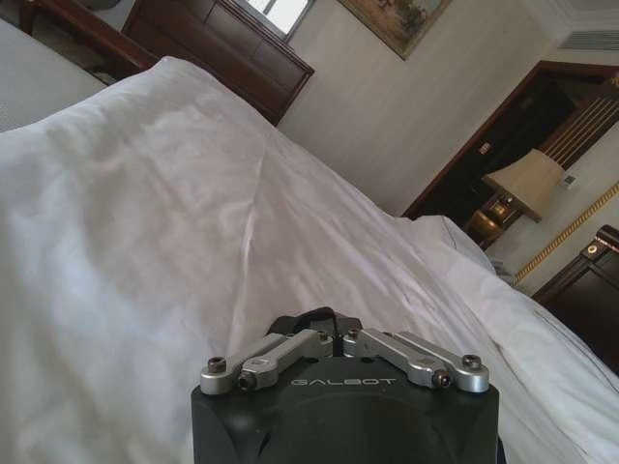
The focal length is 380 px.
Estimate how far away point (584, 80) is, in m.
2.735
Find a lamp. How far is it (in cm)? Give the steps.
Position in the image: (529, 179)
Opposite edges: (512, 198), (545, 155)
Size in the image = √((545 - 512)² + (198 - 155)²) = 54 px
True size ≈ 32.4 cm
Depth = focal length × true size / size in the image = 380 × 32.4 / 54 = 228.0 cm
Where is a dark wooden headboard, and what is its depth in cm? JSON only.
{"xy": [581, 295], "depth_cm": 190.7}
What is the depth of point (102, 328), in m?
0.280
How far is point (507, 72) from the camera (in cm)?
326.0
